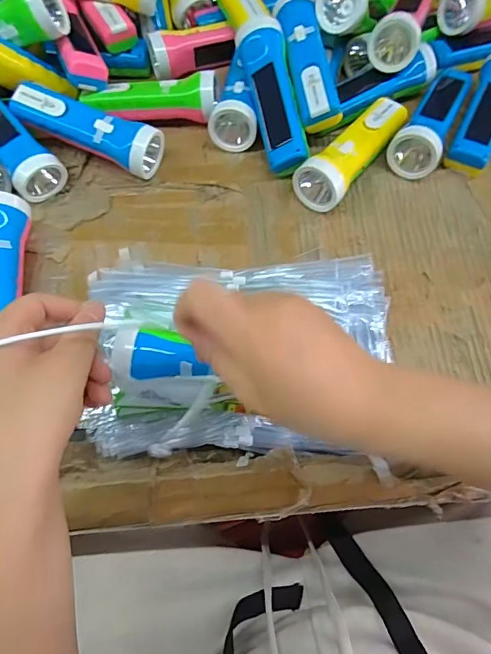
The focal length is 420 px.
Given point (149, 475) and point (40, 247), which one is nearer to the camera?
point (149, 475)

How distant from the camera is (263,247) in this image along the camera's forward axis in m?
0.437

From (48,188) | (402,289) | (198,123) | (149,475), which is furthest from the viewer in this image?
(198,123)

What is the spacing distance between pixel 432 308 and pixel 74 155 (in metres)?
0.430

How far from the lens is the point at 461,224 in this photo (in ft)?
1.491

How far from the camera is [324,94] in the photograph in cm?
44.0

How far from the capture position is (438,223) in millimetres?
454

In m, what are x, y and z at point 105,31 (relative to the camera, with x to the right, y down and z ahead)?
(-0.167, -0.355, 0.508)

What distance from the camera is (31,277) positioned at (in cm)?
42.2

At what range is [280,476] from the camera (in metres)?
0.325

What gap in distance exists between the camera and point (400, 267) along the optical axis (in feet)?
1.406

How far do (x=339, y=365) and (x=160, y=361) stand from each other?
5.26 inches

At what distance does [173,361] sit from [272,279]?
5.14 inches

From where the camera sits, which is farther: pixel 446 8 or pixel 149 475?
pixel 446 8

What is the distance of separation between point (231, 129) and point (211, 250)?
0.471ft

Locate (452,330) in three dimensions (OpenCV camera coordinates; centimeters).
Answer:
(19.5, 0.4, 40.0)

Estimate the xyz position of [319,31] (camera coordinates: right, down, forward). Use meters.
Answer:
(0.083, -0.332, 0.477)

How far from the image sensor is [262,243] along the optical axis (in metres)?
0.440

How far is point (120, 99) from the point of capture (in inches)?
19.23

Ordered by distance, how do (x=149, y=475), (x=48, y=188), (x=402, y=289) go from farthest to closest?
(x=48, y=188), (x=402, y=289), (x=149, y=475)

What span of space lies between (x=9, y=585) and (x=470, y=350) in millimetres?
386

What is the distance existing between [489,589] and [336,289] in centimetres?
32.5
